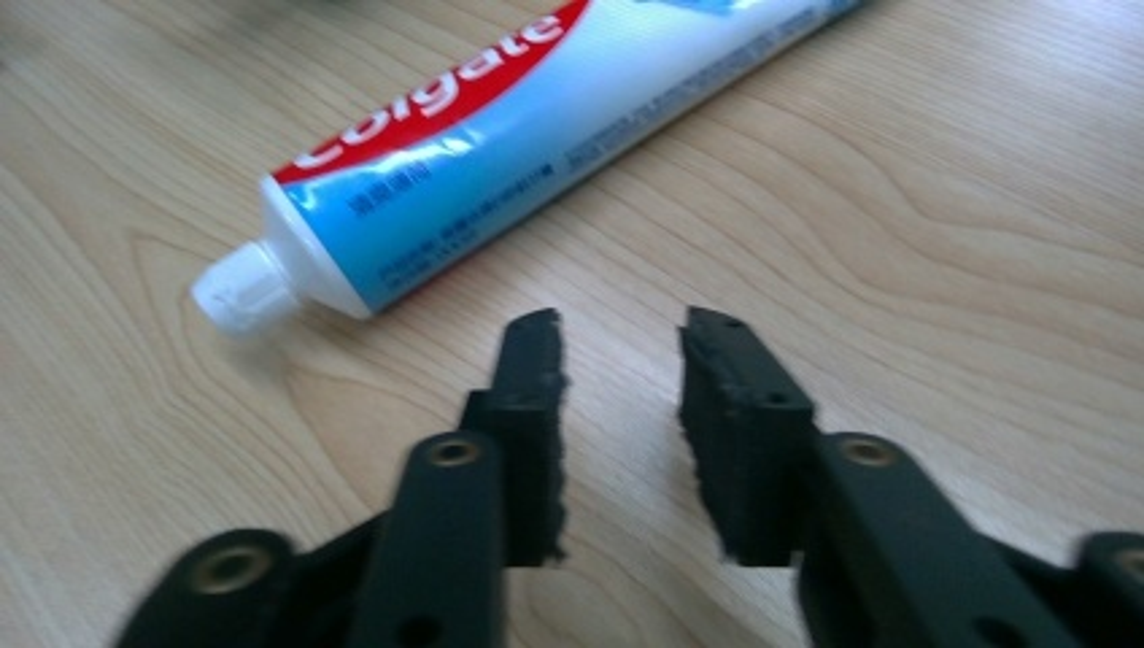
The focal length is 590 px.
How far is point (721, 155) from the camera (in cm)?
15.7
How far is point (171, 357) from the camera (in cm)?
14.9
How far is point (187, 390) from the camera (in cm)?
14.5
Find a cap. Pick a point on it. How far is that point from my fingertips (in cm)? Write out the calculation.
Where the fingertips would meet: pixel (617, 357), depth ≈ 11.2 cm
Cap: pixel (241, 290), depth ≈ 12.4 cm
Ahead = object depth − fingertip depth = 12.4 − 11.2 = 1.2 cm
Right of the fingertips ≈ -7.9 cm
Down from the fingertips ≈ -1.4 cm
Total distance = √(ahead² + right² + down²) = √(1.2² + (-7.9)² + (-1.4)²) = 8.1 cm
